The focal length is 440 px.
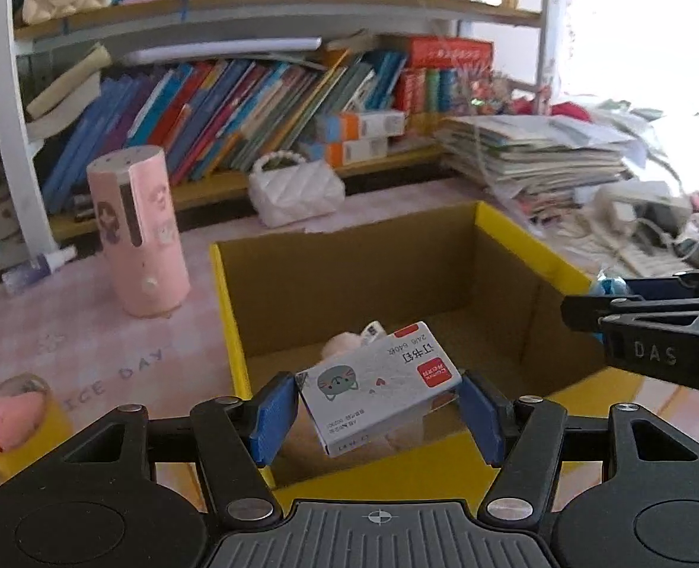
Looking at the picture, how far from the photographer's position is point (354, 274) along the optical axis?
1.224 feet

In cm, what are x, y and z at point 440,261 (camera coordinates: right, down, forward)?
(8.2, -2.1, 39.6)

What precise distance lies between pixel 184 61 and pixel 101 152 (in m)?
0.182

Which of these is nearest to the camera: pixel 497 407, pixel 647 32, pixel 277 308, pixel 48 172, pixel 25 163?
pixel 497 407

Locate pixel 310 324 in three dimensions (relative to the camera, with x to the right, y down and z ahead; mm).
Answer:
(-34, 35, 387)

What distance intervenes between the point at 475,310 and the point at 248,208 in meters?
0.388

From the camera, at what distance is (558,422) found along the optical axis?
0.085m

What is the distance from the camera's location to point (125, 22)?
0.508 m

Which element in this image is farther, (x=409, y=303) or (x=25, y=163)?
(x=25, y=163)

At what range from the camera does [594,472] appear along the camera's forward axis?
0.874 ft

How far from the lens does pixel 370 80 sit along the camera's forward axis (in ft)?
2.376

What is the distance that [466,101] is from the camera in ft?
2.538

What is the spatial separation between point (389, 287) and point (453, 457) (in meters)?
0.224

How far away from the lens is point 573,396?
197mm

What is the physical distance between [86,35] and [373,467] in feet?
2.261

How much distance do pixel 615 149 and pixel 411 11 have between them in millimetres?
428

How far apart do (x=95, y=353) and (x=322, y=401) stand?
1.146 ft

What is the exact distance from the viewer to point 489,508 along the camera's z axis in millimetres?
60

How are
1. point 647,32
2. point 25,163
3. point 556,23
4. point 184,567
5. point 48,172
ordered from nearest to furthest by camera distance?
point 184,567 < point 25,163 < point 48,172 < point 556,23 < point 647,32

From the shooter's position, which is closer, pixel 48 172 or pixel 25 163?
pixel 25 163

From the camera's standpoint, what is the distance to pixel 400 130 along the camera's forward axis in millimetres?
731

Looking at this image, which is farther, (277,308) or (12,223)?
(12,223)

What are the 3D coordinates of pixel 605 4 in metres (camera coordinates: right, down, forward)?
(0.868, -0.972, 1.119)
